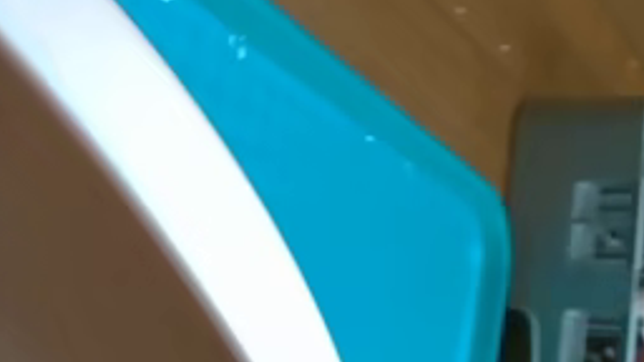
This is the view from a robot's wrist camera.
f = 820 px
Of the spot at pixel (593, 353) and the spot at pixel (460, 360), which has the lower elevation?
The spot at pixel (460, 360) is lower.

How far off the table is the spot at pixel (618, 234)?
It's 8.3 cm up.

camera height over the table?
It's 26.6 cm up.

